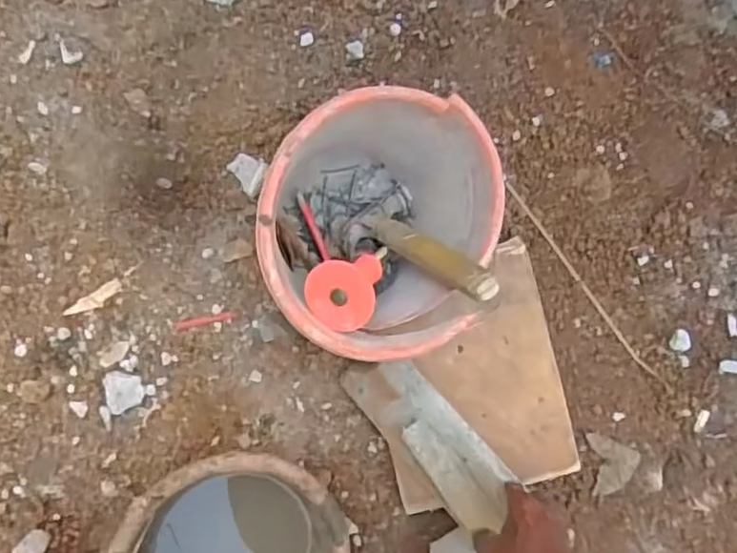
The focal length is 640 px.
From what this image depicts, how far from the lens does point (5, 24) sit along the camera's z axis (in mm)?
818

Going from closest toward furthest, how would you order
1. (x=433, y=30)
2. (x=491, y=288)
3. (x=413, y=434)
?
(x=491, y=288) → (x=413, y=434) → (x=433, y=30)

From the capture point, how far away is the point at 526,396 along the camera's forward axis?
0.854m

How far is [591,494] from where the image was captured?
0.891 m

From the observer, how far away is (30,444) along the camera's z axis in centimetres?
80.9

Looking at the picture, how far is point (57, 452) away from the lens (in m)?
0.813

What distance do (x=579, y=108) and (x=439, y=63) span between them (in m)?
0.206

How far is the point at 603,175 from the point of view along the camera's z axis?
35.88 inches

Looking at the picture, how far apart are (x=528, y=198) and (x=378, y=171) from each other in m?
0.222

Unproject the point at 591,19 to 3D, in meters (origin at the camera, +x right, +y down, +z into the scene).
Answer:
(0.318, -0.366, 0.919)

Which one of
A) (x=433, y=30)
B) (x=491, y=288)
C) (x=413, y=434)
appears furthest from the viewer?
(x=433, y=30)

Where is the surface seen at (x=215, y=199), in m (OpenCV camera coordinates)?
(-0.197, -0.099, 0.830)

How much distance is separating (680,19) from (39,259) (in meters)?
0.925

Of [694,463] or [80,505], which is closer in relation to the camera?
[80,505]

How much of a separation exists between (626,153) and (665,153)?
0.058m

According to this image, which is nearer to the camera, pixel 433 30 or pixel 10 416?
pixel 10 416

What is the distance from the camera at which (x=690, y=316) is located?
3.045 feet

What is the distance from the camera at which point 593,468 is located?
35.24 inches

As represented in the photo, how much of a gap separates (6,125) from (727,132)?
38.22 inches

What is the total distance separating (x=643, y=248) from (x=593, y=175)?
12.5 centimetres

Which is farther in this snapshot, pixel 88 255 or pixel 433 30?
pixel 433 30

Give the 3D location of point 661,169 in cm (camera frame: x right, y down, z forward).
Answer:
(41.6, -15.2, 91.5)

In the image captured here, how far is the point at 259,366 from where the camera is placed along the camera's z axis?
2.765 feet
